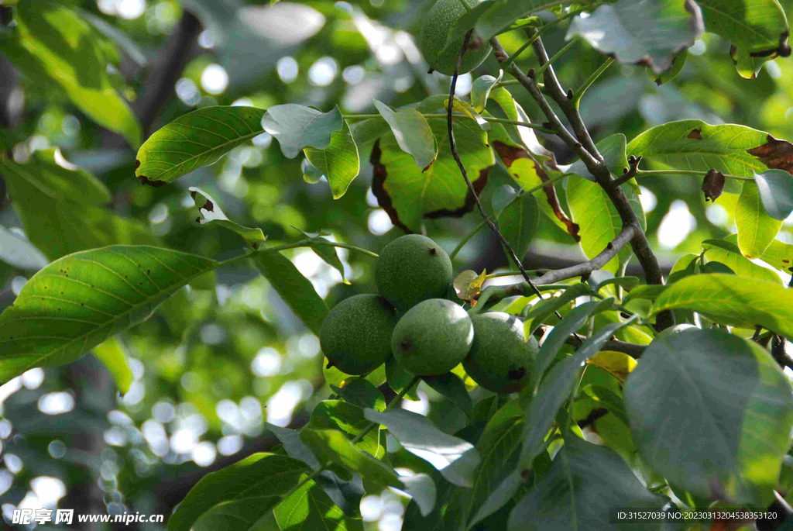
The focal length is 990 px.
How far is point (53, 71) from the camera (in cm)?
78.5
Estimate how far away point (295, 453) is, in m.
0.51
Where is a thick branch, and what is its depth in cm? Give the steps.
Position in the image: (590, 161)
Edges: (495, 37), (673, 323)
Span in the image = √((673 - 495)² + (323 - 37)²) = 337 px
Physical span ≈ 18.8 cm
Distance from the camera = focal length · physical span / span in the image = 990 · 18.8 / 337 = 55.2 cm
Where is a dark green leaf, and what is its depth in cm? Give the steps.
Position in the image: (703, 148)
Edges: (630, 142), (762, 153)
Span in the image = √((762 - 630)² + (153 - 142)²) = 132 px
Physical span ≈ 7.8 cm
Distance from the camera = focal length · physical span / span in the image = 990 · 7.8 / 132 = 58.5 cm
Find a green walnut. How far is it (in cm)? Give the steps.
Position in the image: (358, 333)
Edges: (335, 367), (382, 298)
Span in the image = √((382 - 335)² + (367 - 298)²) = 83 px
Physical span ≈ 4.5 cm
Distance from the camera = focal length · physical span / span in the image = 990 · 4.5 / 83 = 53.7 cm
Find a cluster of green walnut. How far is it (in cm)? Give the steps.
Position in the image: (424, 325)
Edges: (341, 301), (535, 356)
Span in the image = √((535 - 341)² + (356 - 301)²) = 202 px
Physical span ≈ 10.3 cm
Distance from the camera = focal length · physical span / span in the image = 990 · 10.3 / 202 = 50.5 cm
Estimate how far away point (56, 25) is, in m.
0.76
